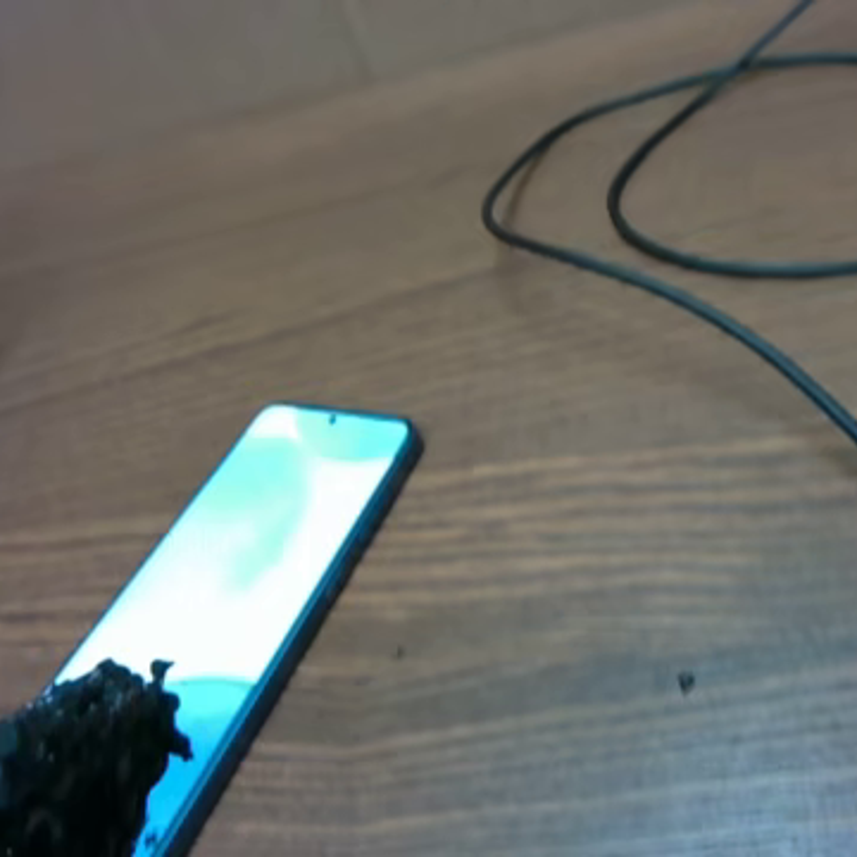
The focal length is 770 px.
What's the remaining forward stroke to the phone? about 12.4 centimetres
quick check: the phone left or right of the tool tip left
